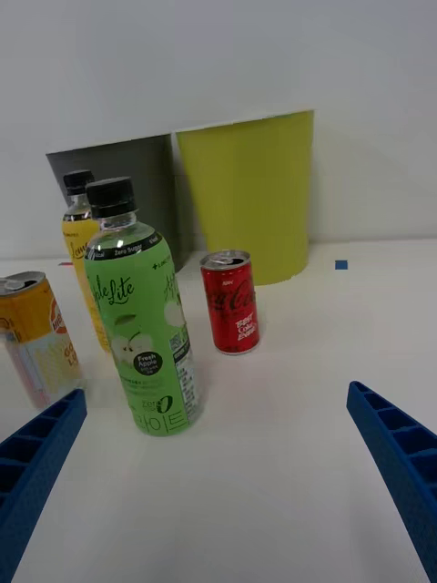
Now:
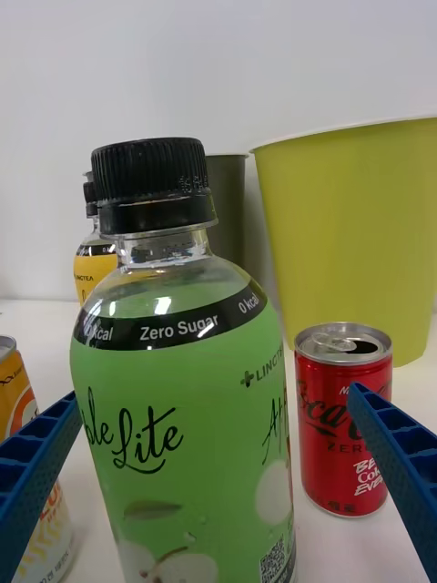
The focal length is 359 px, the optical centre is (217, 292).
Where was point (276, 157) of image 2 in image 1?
[189, 140]
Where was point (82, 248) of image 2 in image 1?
[66, 216]
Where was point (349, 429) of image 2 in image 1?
[229, 304]
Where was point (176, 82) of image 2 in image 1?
[108, 65]
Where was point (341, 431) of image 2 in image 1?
[226, 306]
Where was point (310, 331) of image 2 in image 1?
[210, 255]
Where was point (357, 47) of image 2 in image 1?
[248, 44]
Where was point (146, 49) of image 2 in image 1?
[79, 34]
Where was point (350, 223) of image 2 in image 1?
[242, 185]
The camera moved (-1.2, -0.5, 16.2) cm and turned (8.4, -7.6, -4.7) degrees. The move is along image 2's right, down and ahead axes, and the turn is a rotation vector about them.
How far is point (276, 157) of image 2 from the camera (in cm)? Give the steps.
Same point in image 1: (189, 140)
Lens distortion: small
Without the rotation = (189, 140) rotated by (-8.4, 7.6, 4.7) degrees = (247, 199)
Disparity in y = 199 - 157 = 42 px
Pixels from centre = 199 - 292 = -93 px
Depth = (focal length × move down - pixels from centre × move ahead) / disparity = (359 × (-0.5) - (-93) × 16.2) / 42 = (-179.5 - (-1506.6)) / 42 = 1327.1 / 42 = 31.6 cm
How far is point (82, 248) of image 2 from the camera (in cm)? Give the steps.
Same point in image 1: (66, 216)
Lens distortion: small
Without the rotation = (66, 216) rotated by (-8.4, 7.6, 4.7) degrees = (126, 262)
Disparity in x = 126 - 82 = 44 px
Pixels from centre = 126 - 217 = -91 px
Depth = (focal length × move right - pixels from centre × move ahead) / disparity = (359 × (-1.2) - (-91) × 16.2) / 44 = (-430.8 - (-1474.2)) / 44 = 1043.4 / 44 = 23.7 cm
